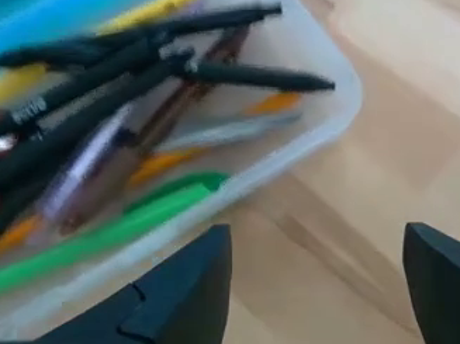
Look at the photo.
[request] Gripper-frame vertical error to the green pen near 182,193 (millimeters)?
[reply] 24 down
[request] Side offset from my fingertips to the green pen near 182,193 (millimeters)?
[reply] 56 left
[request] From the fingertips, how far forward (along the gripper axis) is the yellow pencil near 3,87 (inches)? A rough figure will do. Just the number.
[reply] 5
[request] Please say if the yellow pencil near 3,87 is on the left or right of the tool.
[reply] left
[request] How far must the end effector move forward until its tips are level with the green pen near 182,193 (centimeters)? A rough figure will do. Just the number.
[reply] 9
